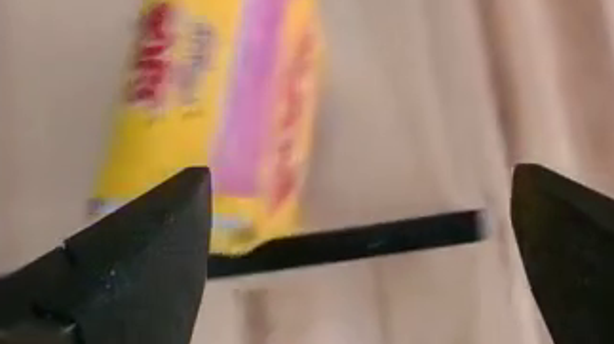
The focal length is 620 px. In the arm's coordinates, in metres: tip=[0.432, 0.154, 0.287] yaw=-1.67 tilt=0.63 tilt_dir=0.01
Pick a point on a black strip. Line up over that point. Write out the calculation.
Black strip: at (346, 240)
Spot straight below the gripper: (366, 221)
Offset right in the image ≈ -0.007 m
Offset up in the image ≈ -0.007 m
Image right, in the arm's axes = (cos(yaw), sin(yaw)) = (cos(-1.67), sin(-1.67)) = (-0.099, -0.995)
Image up, in the arm's axes = (-sin(yaw), cos(yaw)) = (0.995, -0.099)
Move = offset right × image right + offset up × image up = -0.007 × (-0.099, -0.995) + (-0.007) × (0.995, -0.099) = (-0.006, 0.008) m
New position = tip + move = (0.432, 0.154) + (-0.006, 0.008) = (0.426, 0.162) m
Length of the move = √((-0.006)² + 0.008²) = 0.010 m
Lined up to begin with (within 0.02 m)? 0.010 < 0.02, so yes
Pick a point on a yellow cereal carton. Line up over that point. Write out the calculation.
Yellow cereal carton: at (213, 73)
Spot straight below the gripper: (366, 221)
Offset right in the image ≈ -0.033 m
Offset up in the image ≈ 0.027 m
Image right, in the arm's axes = (cos(yaw), sin(yaw)) = (cos(-1.67), sin(-1.67)) = (-0.099, -0.995)
Image up, in the arm's axes = (-sin(yaw), cos(yaw)) = (0.995, -0.099)
Move = offset right × image right + offset up × image up = -0.033 × (-0.099, -0.995) + 0.027 × (0.995, -0.099) = (0.030, 0.030) m
New position = tip + move = (0.432, 0.154) + (0.030, 0.030) = (0.462, 0.184) m
Length of the move = √(0.030² + 0.030²) = 0.042 m
Lined up to begin with (within 0.02 m)? 0.042 ≥ 0.02, so no
